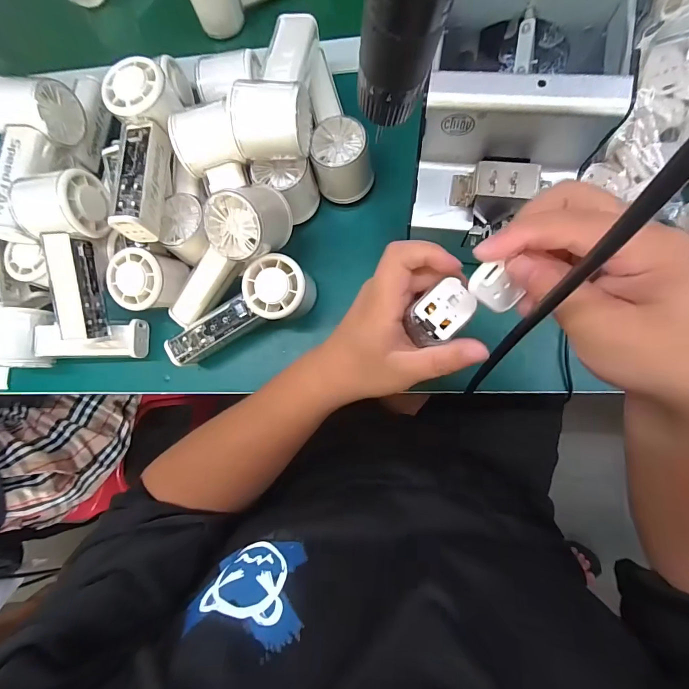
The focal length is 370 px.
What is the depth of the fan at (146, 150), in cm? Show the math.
Edge pixels: (146, 56), (146, 243)
Actual size ≈ 17.0 cm
Size in the image = 243 - 56 = 187 px
Depth = focal length × actual size / size in the image = 370 × 17.0 / 187 = 33.6 cm
